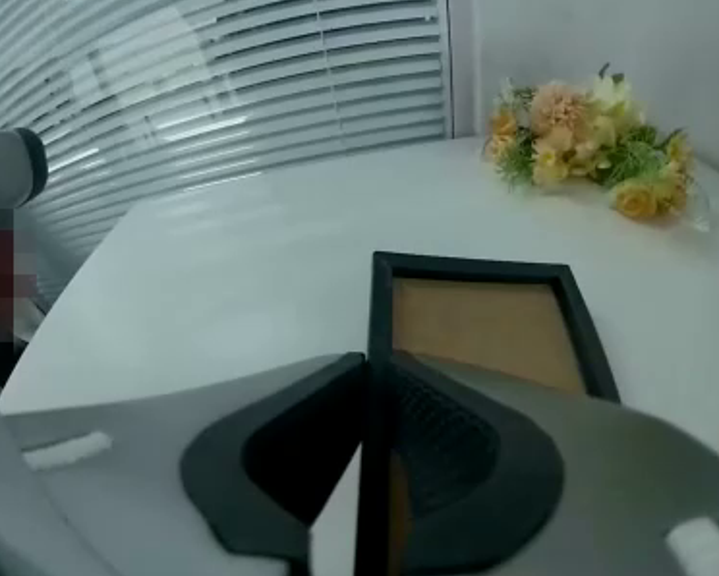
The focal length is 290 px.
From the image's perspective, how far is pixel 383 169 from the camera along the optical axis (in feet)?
1.065

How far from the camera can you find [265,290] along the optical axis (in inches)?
9.05

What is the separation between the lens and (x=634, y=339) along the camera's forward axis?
0.463 feet

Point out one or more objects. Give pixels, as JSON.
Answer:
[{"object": "brown backing board", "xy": [486, 329]}]

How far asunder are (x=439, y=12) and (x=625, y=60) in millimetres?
313

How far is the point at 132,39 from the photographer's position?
23.5 cm

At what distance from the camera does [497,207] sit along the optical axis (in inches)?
9.58

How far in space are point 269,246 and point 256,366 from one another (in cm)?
11.8

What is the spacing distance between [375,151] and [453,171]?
11.8 cm

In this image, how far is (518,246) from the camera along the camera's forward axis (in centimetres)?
20.9

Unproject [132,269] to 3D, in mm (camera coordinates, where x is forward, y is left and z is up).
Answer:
(278, 245, 7)

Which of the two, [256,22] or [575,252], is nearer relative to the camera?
[575,252]

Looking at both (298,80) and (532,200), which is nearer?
(532,200)

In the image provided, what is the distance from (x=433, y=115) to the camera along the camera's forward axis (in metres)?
0.353

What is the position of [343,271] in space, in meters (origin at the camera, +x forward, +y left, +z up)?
(0.229, 0.013, 0.012)

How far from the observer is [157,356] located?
0.668ft

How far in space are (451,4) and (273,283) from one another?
0.375m
